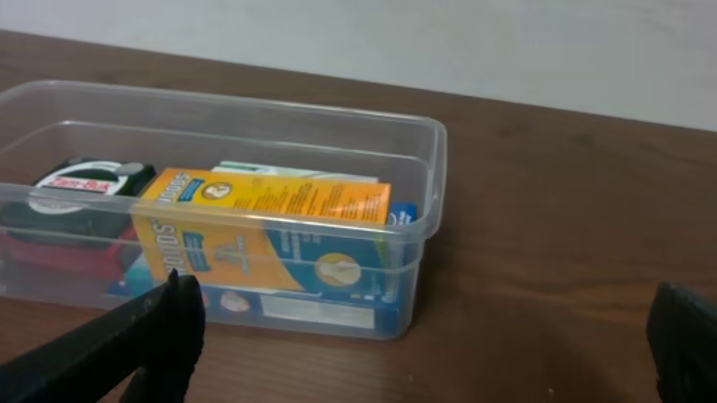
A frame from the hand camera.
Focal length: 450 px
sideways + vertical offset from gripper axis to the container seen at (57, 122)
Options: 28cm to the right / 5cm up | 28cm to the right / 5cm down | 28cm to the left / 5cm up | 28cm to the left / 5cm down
28cm to the left / 5cm down
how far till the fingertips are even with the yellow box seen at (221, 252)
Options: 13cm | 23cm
13cm
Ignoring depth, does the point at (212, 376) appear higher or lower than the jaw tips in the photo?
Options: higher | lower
lower
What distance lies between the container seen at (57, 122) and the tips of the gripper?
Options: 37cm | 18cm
37cm
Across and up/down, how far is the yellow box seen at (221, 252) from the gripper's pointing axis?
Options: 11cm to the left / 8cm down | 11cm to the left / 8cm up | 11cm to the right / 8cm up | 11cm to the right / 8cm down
11cm to the left / 8cm down
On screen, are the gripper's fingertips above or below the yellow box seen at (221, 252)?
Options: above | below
below
